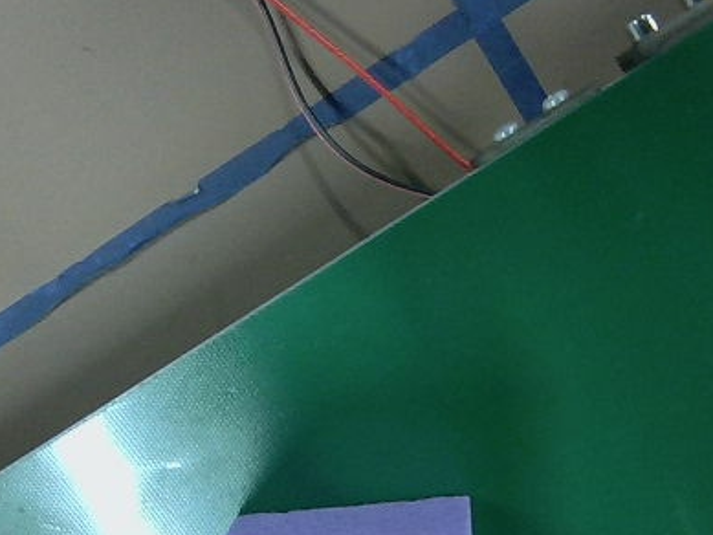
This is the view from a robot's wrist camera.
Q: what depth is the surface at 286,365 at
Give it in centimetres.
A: about 21.6 cm
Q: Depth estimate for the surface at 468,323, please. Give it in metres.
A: about 0.211 m
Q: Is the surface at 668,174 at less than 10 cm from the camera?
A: no
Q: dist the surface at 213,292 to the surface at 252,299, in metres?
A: about 0.013 m
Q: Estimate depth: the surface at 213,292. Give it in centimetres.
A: about 28.9 cm
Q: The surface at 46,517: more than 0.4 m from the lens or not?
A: no
